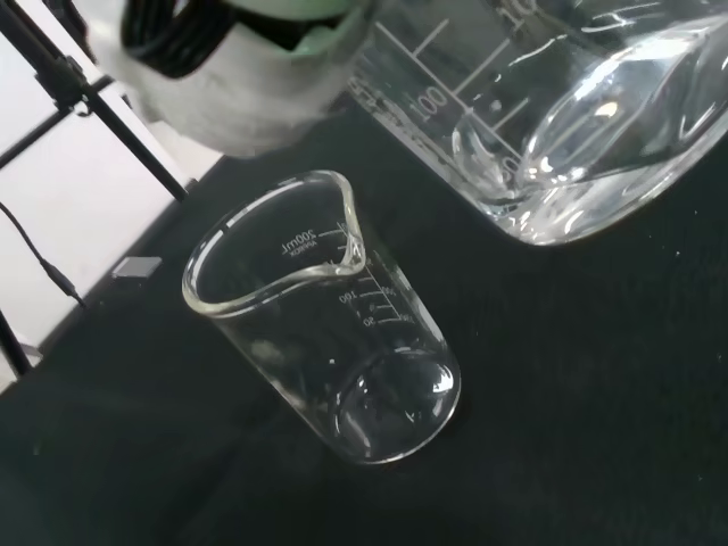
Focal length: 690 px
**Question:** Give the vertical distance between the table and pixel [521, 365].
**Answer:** approx. 0.0 centimetres

